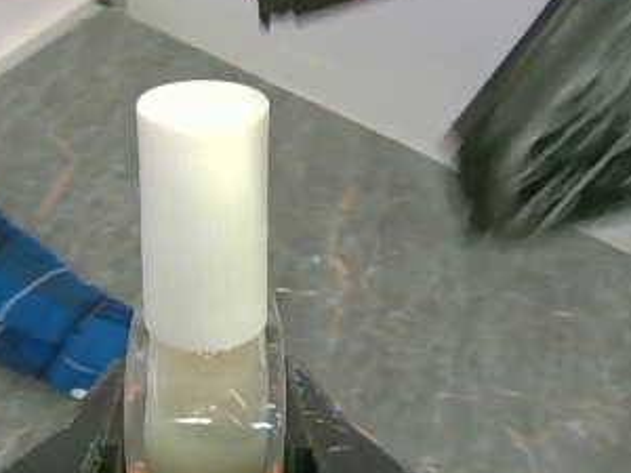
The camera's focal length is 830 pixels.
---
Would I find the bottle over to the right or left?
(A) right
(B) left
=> B
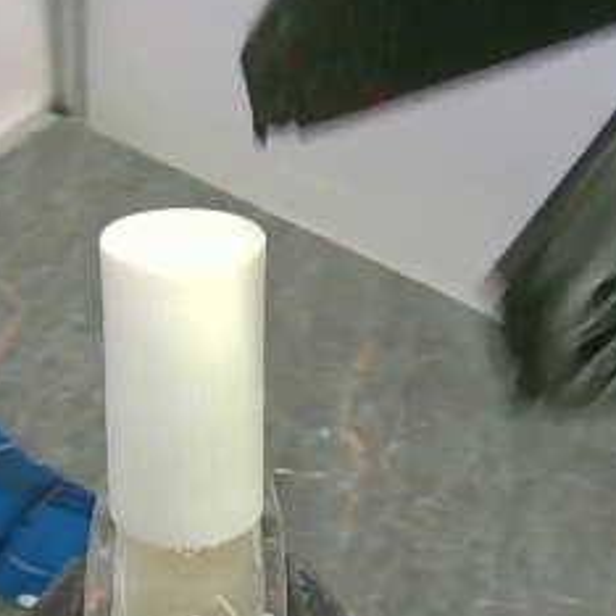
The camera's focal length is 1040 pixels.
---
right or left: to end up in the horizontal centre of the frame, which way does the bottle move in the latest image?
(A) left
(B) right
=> B
